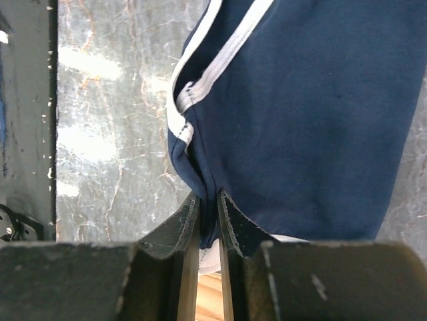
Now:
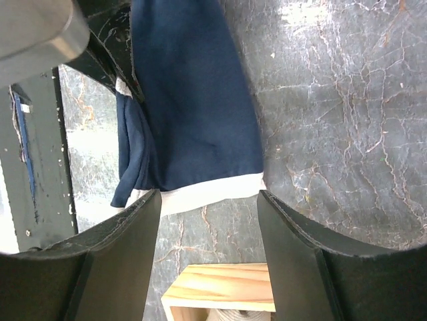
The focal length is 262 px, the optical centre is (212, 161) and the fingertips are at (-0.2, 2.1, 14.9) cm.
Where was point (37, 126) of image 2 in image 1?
[17, 64]
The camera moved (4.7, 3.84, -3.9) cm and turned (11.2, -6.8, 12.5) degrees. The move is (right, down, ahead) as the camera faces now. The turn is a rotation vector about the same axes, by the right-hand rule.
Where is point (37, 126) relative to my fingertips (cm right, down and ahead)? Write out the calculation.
In image 1: (17, 64)
Lens distortion: small
Corrected for the turn = (17, 64) rotated by (-11.2, 6.8, -12.5) degrees = (58, 159)
Disparity in y = 159 - 126 = 33 px
Pixels from centre = 159 - 161 = -2 px
Depth = (focal length × move down - pixels from centre × move ahead) / disparity = (262 × 3.84 - (-2) × (-3.9)) / 33 = (1006.08 - 7.8) / 33 = 998.28 / 33 = 30.3 cm
Right of the camera ≈ -20.5 cm
Down from the camera ≈ -4.1 cm
Offset = (right, down, depth) - fingertips = (-20.5, -4.1, 30.3) - (-0.2, 2.1, 14.9) = (-20.3, -6.2, 15.4) cm
If I closed now, would that point be between the fingertips? no
